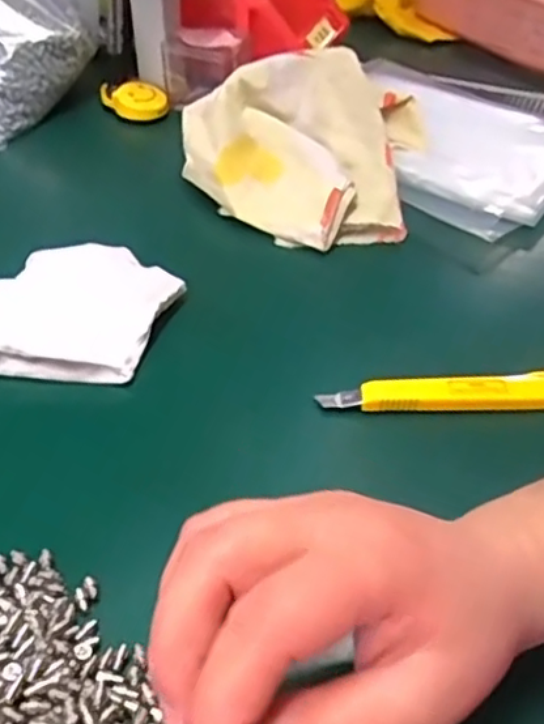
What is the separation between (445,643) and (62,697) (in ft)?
0.475

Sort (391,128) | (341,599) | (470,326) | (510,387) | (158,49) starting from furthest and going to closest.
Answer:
1. (158,49)
2. (391,128)
3. (470,326)
4. (510,387)
5. (341,599)

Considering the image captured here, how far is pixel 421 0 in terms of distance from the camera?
2.639ft

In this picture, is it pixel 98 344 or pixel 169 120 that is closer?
pixel 98 344

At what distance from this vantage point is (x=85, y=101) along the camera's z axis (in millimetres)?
663

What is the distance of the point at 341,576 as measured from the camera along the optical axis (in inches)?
7.74

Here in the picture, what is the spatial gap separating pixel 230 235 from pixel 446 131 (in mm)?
201

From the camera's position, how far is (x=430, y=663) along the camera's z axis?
0.208 meters

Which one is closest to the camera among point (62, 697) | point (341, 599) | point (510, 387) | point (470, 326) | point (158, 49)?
point (341, 599)

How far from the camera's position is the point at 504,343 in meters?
0.475

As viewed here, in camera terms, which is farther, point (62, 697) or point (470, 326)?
point (470, 326)

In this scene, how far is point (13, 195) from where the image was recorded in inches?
25.70

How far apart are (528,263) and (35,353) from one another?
313 millimetres

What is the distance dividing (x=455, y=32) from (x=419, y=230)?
0.376m

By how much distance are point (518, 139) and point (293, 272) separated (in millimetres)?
219

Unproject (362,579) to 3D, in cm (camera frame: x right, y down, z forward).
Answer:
(2.4, 5.7, 19.8)

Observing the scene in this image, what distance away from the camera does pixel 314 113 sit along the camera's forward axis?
1.774ft

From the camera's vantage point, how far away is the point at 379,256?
0.504 meters

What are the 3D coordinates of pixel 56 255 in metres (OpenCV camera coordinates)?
(-0.126, -0.063, 0.461)

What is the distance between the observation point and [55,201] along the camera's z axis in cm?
65.5

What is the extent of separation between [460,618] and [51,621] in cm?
16.6

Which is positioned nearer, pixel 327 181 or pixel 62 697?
pixel 62 697

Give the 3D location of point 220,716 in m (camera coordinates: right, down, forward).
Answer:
(-0.012, 0.084, 0.181)
